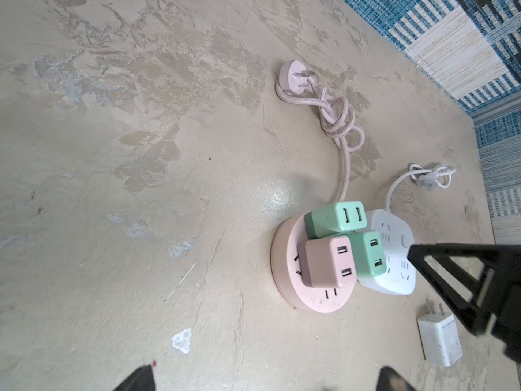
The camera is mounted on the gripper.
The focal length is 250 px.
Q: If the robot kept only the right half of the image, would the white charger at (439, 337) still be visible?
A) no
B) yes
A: B
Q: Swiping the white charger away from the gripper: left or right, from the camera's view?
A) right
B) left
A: A
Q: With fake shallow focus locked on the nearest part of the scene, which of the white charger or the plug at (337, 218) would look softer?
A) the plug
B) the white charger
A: B
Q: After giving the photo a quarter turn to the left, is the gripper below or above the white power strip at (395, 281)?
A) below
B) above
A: A
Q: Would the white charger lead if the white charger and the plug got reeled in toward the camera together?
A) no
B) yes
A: A
